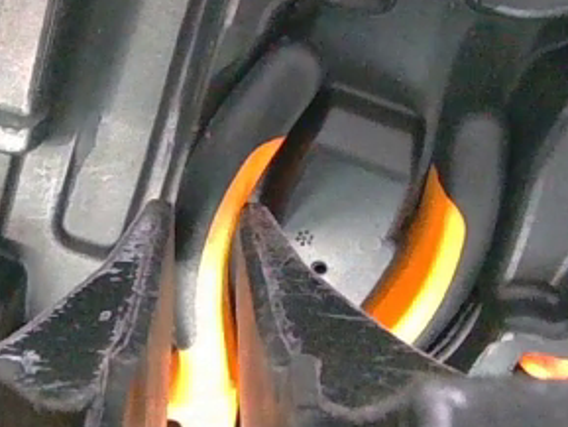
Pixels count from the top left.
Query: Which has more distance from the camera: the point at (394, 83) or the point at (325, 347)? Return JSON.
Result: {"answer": "point at (394, 83)"}
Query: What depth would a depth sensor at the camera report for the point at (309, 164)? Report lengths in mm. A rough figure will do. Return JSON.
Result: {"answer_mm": 140}
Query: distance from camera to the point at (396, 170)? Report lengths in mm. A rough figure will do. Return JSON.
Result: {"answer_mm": 143}
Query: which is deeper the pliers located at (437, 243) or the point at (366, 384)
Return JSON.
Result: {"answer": "pliers located at (437, 243)"}
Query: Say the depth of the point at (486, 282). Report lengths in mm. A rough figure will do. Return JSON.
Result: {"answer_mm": 150}
